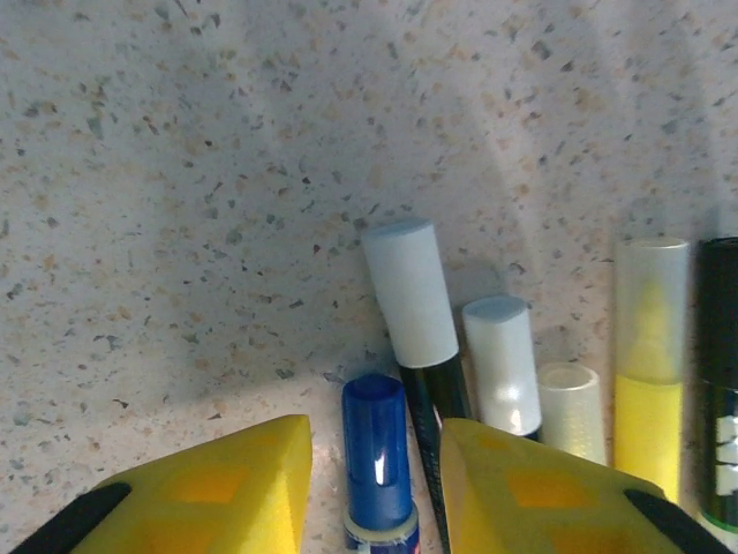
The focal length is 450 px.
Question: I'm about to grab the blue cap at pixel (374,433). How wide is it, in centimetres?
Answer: 1.4cm

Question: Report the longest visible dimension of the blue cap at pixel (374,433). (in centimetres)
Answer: 3.6cm

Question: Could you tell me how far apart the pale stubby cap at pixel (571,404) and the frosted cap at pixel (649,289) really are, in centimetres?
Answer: 3.5cm

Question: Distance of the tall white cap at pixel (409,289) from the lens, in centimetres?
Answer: 9.7cm

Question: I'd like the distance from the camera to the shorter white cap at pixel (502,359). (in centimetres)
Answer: 10.2cm

